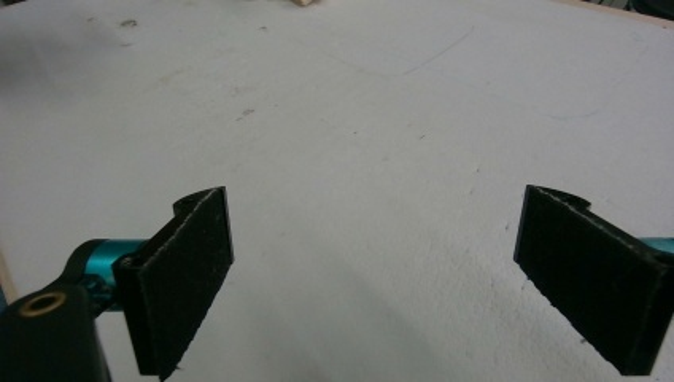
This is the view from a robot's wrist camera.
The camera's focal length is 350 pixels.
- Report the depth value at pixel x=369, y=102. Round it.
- 26 cm
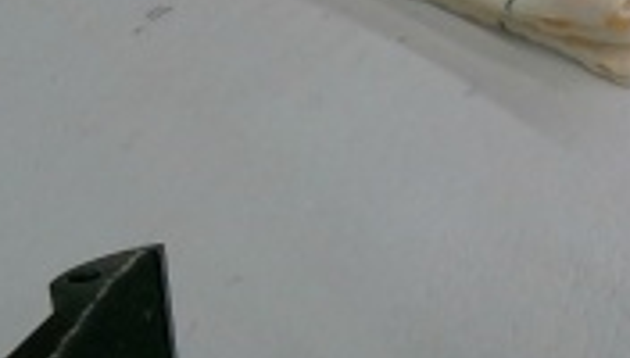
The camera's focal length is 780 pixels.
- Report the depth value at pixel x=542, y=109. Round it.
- 20 cm
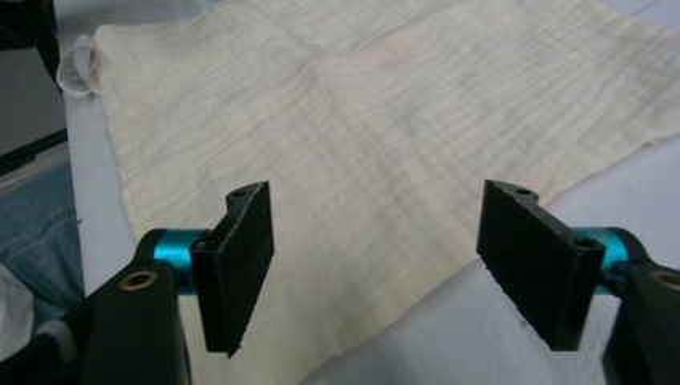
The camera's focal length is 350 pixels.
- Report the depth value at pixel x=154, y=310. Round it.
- 6 cm
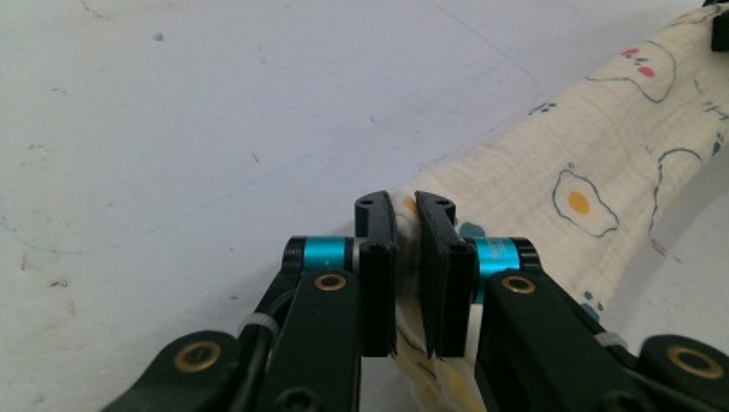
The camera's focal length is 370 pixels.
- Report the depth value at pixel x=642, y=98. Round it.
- 18 cm
